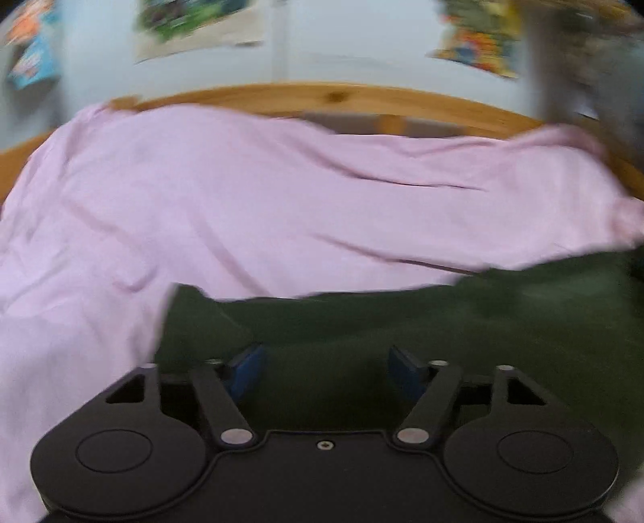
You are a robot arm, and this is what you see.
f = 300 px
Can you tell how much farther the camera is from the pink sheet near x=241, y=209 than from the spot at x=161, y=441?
286 mm.
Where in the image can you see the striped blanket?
No striped blanket in this image.
